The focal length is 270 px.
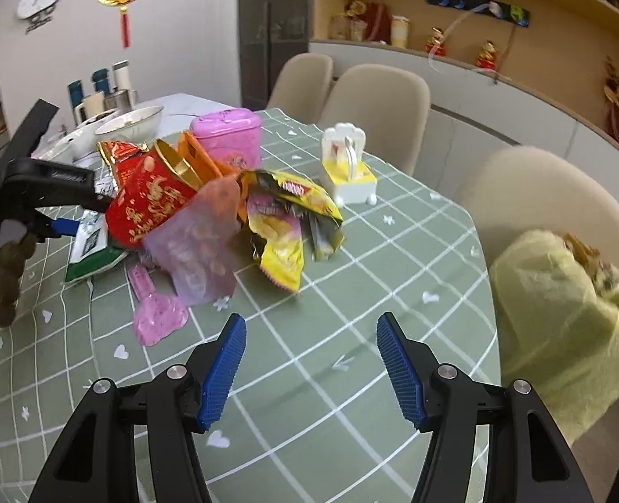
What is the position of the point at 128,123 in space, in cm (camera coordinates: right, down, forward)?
(-44.3, -31.0, 49.8)

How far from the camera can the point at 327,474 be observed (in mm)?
121

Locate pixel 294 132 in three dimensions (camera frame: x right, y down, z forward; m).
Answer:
(-0.029, -0.224, 0.479)

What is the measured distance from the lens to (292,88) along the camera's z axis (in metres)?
1.146

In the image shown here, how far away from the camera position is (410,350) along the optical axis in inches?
3.43

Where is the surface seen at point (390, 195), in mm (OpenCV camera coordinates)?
(104, -72, 332)

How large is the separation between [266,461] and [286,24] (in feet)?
5.737

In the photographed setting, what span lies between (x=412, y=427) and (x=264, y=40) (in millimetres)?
1896

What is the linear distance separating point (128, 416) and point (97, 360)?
0.159 metres

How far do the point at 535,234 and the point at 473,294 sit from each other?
13.4 centimetres

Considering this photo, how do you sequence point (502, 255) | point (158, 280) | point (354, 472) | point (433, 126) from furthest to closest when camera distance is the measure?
point (433, 126)
point (502, 255)
point (158, 280)
point (354, 472)

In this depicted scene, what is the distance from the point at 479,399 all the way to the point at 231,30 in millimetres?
2261

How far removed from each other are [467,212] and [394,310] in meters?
0.200

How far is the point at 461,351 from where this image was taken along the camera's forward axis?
17.6cm

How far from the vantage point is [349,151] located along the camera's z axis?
0.932ft

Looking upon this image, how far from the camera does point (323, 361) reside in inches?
6.98

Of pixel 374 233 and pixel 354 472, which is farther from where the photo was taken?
pixel 374 233

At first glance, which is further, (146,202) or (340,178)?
(340,178)

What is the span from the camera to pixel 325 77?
0.998 m

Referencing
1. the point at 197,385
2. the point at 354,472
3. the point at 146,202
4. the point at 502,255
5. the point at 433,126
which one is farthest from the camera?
the point at 433,126

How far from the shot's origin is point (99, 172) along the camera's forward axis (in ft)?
1.263

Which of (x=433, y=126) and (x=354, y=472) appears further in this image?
(x=433, y=126)

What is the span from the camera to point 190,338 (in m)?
0.185
